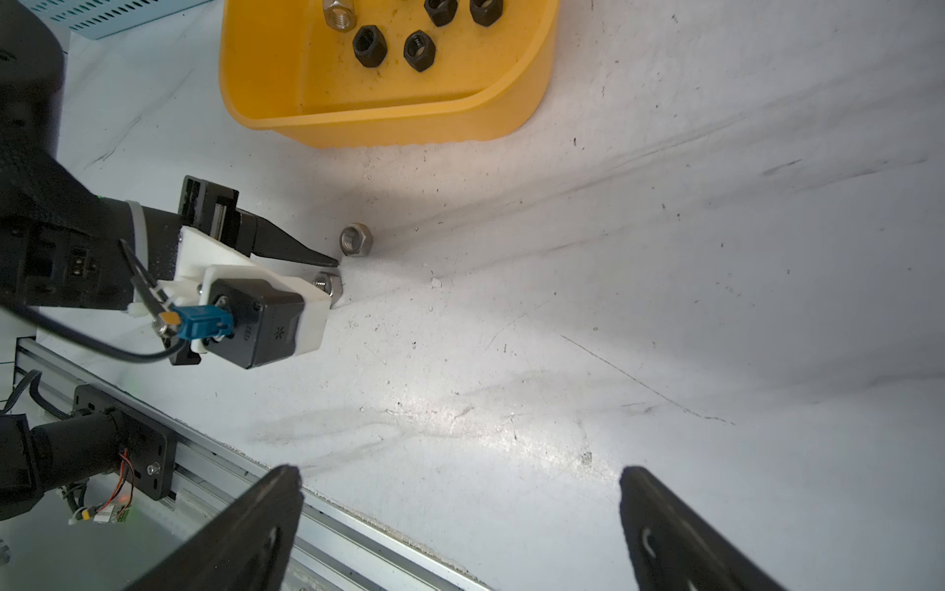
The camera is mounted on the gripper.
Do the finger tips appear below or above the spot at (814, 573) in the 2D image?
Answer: Above.
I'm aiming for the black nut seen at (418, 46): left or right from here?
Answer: left
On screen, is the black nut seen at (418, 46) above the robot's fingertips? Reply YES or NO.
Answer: YES.
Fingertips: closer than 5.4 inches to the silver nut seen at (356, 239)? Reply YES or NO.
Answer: NO.
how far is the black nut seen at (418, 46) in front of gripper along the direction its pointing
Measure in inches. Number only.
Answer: 9.5
